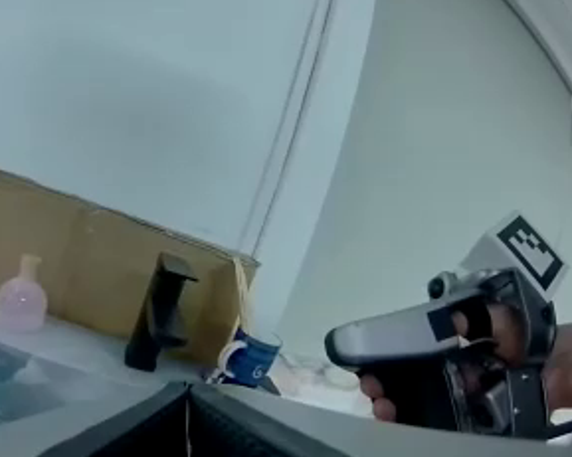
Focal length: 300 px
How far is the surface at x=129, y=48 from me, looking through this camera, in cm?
It's roughly 45 centimeters from the lens.
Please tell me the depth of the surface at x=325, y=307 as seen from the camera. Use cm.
93 centimeters from the camera.
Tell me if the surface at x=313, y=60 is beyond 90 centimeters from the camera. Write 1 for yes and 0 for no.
0
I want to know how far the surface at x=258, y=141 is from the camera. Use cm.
The surface at x=258, y=141 sits about 56 centimeters away.
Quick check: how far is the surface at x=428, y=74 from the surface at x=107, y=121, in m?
~1.08 meters
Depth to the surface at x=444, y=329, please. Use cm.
Roughly 18 centimeters.
